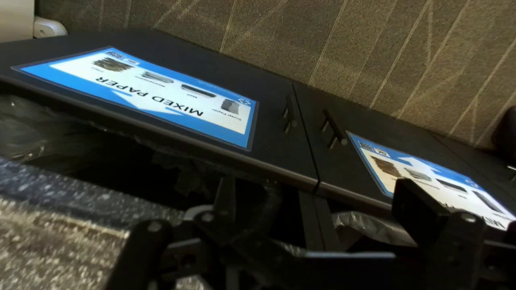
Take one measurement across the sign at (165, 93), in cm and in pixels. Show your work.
Physical size: about 28.3 cm
Opposite edges: (61, 58), (254, 123)
Size in the image = sqrt((254 - 61)^2 + (123 - 58)^2) = 204 px
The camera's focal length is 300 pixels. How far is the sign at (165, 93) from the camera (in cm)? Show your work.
Distance = focal length * physical size / size in the image = 300 * 28.3 / 204 = 41.6 cm
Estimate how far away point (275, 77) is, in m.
0.799
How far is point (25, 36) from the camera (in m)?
0.848
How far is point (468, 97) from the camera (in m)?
0.911
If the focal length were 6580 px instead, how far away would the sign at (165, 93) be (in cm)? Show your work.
Distance = focal length * physical size / size in the image = 6580 * 28.3 / 204 = 912.8 cm
